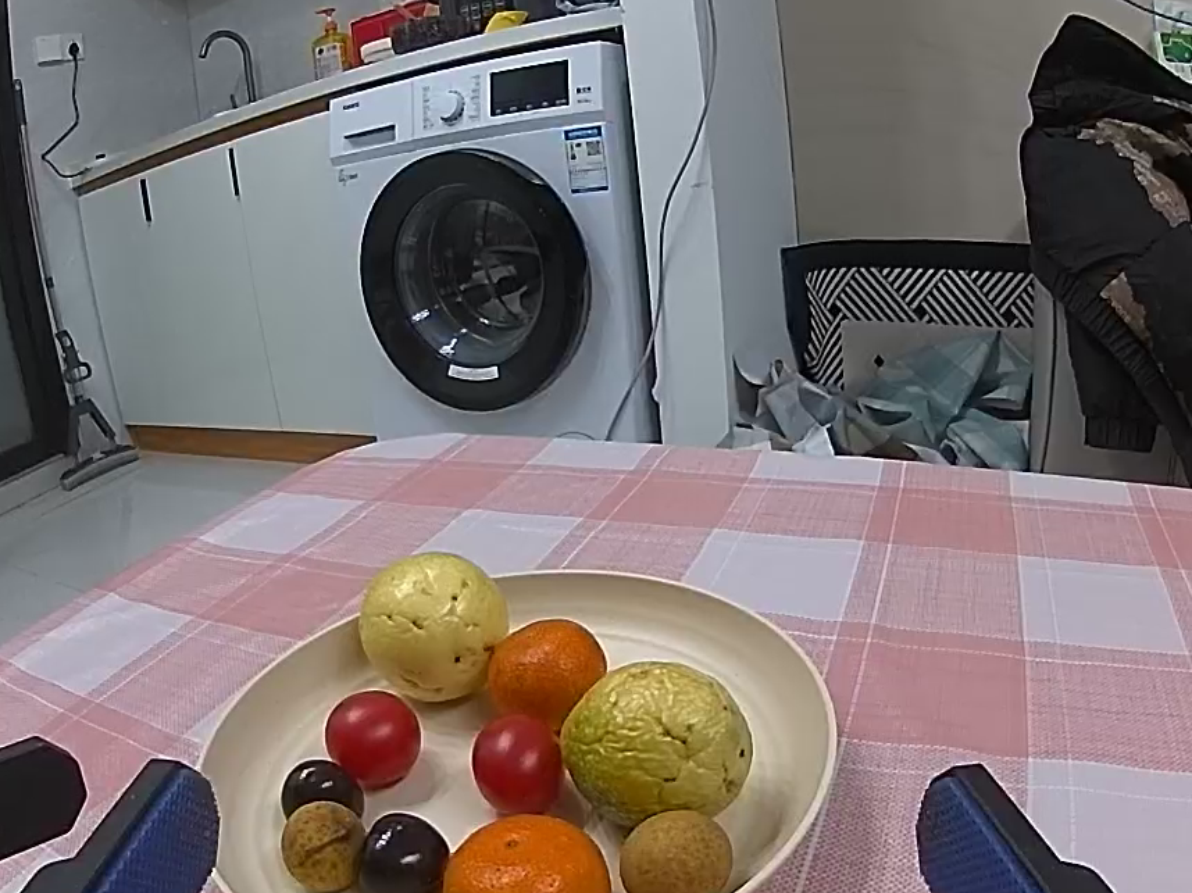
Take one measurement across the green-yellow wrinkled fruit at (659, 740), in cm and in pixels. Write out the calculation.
Physical size ~ 5.0 cm
Opposite edges: (564, 755), (748, 727)
Apparent size = sqrt((748 - 564)**2 + (755 - 727)**2) = 186 px
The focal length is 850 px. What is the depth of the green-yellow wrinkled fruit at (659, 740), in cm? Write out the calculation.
Depth = focal length * physical size / apparent size = 850 * 5.0 / 186 = 22.8 cm
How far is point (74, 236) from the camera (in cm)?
212.1
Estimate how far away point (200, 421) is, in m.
2.182
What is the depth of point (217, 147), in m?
1.743
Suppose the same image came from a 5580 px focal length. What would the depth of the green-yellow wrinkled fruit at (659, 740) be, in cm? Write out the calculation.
Depth = focal length * physical size / apparent size = 5580 * 5.0 / 186 = 150.0 cm
